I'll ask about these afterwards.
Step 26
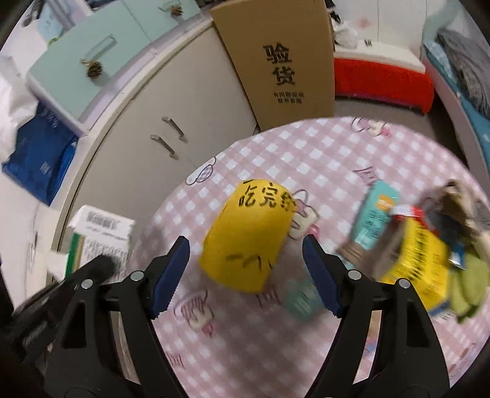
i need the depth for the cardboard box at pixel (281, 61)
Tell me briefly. Roughly 65.8 centimetres from the viewpoint.
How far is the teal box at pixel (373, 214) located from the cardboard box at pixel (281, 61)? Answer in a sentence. My estimate is 76.5 centimetres.
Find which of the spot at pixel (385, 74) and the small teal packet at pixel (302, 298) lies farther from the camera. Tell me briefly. The spot at pixel (385, 74).
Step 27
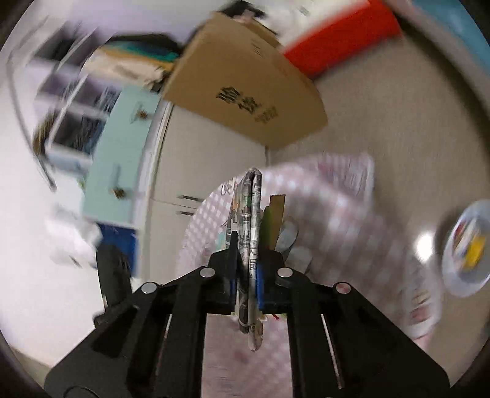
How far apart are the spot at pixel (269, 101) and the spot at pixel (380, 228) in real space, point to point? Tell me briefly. About 86.6 centimetres.
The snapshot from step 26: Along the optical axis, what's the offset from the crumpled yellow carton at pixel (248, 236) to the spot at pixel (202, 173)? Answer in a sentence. It's 10.3 centimetres farther away.
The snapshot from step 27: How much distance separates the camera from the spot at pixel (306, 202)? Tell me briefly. 21.7 centimetres from the camera.
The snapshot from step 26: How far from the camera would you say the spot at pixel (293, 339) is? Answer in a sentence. I'd estimate 12.6 centimetres.
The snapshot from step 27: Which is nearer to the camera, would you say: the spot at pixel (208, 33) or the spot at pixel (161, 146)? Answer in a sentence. It looks like the spot at pixel (208, 33) is nearer.
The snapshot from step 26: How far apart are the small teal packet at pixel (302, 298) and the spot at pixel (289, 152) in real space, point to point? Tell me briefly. Somewhere around 15.7 centimetres.
